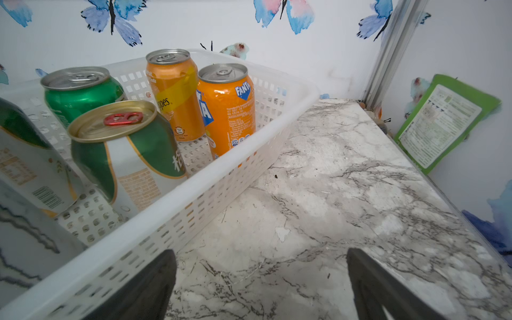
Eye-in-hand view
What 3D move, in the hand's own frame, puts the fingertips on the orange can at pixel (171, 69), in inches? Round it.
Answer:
4 inches left, then 3 inches up, then 7 inches forward
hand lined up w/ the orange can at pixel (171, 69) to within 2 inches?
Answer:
No
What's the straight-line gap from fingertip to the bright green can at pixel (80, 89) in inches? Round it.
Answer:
8 inches
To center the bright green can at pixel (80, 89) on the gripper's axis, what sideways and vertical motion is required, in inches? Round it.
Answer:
7 inches left, then 3 inches up
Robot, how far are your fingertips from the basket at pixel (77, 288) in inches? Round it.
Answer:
3 inches
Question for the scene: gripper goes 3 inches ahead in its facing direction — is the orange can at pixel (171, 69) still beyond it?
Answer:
Yes
